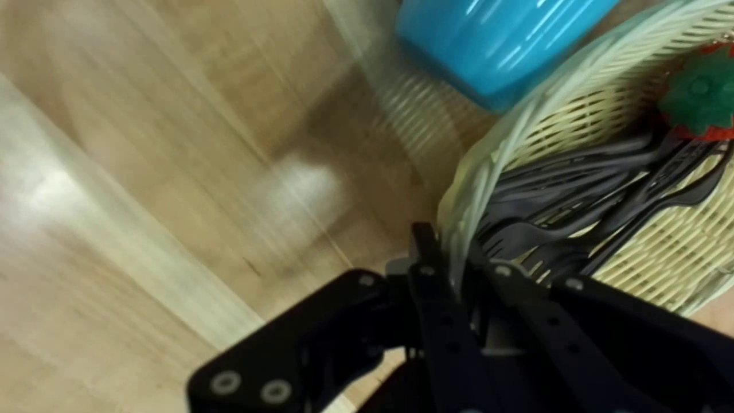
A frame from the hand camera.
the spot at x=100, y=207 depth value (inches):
7
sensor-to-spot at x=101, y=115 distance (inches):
6
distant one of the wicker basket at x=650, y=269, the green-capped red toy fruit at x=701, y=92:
wicker basket
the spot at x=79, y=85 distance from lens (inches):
6
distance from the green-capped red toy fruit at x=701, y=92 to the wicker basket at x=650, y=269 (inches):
5
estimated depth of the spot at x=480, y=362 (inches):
3
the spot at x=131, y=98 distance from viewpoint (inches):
6
